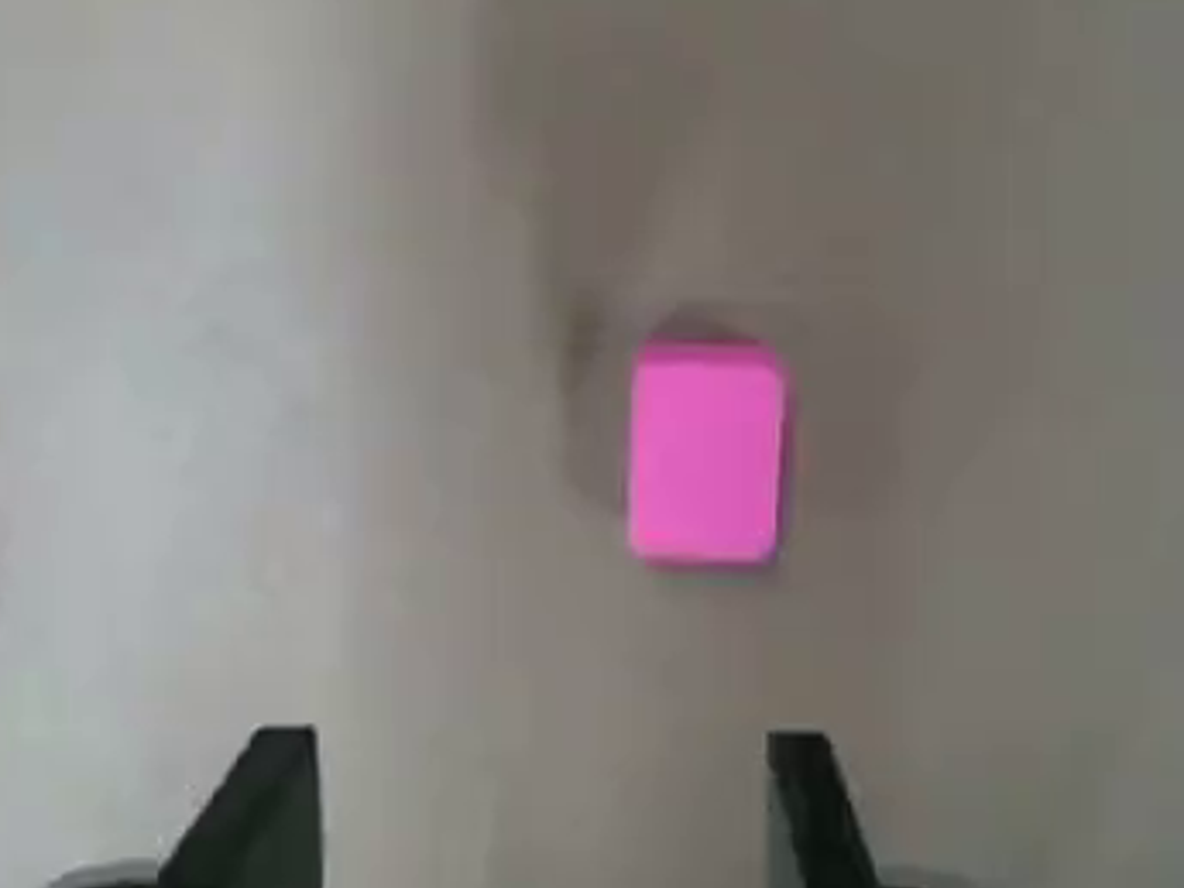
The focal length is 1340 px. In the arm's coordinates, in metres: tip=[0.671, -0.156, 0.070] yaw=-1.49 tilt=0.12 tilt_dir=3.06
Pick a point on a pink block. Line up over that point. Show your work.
Pink block: pixel (705, 447)
Where the gripper would land: (584, 547)
Offset right in the picture ≈ 0.020 m
Offset up in the picture ≈ 0.021 m
Picture right, in the arm's axes = (cos(yaw), sin(yaw)) = (cos(-1.49), sin(-1.49)) = (0.081, -0.997)
Picture up, in the arm's axes = (-sin(yaw), cos(yaw)) = (0.997, 0.081)
Move = offset right · picture right + offset up · picture up = 0.020 · (0.081, -0.997) + 0.021 · (0.997, 0.081) = (0.023, -0.018) m
Target = tip + move = (0.671, -0.156) + (0.023, -0.018) = (0.694, -0.174) m
Distance to move = √(0.023² + (-0.018)²) = 0.029 m
Lined up already (within 0.02 m)? 0.029 ≥ 0.02, so no
